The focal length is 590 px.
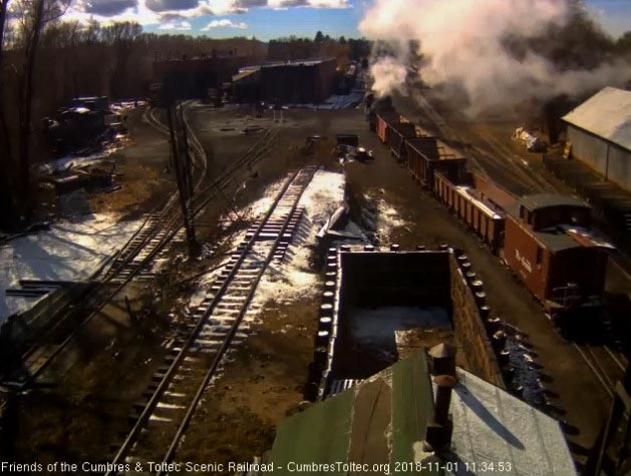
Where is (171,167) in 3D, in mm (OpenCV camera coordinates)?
(-7569, -3680, 30875)

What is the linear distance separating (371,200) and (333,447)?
66.7 ft

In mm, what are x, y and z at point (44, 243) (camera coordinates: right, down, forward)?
(-9258, 171, 20141)

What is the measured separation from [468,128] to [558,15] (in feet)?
33.0

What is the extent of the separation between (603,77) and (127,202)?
25.7 m

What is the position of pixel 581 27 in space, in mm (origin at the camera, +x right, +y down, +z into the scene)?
(16933, -13419, 37531)

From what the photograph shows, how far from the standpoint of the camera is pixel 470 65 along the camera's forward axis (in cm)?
2964

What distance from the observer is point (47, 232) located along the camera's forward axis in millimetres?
21219

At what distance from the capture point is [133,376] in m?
11.8

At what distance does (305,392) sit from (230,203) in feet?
44.3

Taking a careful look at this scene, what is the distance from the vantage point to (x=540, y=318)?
45.5 feet

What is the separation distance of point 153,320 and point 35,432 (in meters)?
4.29

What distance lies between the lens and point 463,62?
29.8 meters

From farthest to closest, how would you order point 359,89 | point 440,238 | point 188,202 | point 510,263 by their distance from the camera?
point 359,89 > point 188,202 > point 440,238 > point 510,263

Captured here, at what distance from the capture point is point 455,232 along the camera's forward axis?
65.3ft

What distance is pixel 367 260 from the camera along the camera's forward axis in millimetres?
15266

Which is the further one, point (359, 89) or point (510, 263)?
point (359, 89)

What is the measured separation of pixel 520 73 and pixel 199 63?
4521 cm

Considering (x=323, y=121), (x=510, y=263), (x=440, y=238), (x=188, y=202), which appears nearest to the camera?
(x=510, y=263)

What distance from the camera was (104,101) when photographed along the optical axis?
159ft

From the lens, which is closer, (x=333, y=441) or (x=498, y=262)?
(x=333, y=441)

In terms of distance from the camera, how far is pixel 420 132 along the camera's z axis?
31531mm

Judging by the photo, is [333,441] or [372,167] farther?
[372,167]
